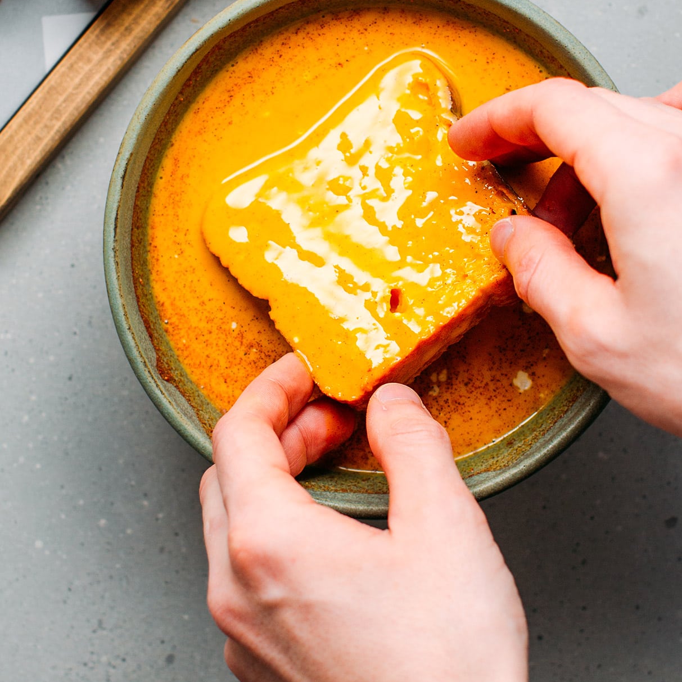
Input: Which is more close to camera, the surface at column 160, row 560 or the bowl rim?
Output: The bowl rim.
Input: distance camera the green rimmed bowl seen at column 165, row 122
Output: 0.441 metres.
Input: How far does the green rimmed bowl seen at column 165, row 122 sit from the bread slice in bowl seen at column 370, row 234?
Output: 0.092 metres.
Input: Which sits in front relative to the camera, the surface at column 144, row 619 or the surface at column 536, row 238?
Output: The surface at column 536, row 238.
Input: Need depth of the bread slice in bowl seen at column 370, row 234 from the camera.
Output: 0.428 metres.
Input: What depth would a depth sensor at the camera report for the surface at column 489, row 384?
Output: 0.447 metres.
